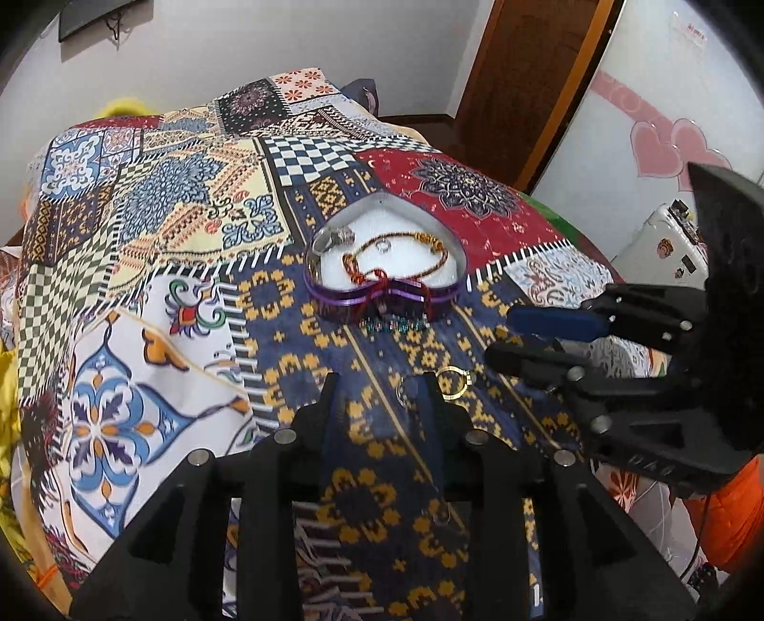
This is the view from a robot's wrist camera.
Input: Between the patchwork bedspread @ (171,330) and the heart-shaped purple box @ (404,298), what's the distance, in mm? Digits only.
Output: 144
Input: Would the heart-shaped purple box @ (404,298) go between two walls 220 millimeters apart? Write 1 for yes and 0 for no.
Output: 1
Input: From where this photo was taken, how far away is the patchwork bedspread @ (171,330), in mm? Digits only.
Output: 144
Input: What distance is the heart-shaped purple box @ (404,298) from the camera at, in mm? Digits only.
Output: 168
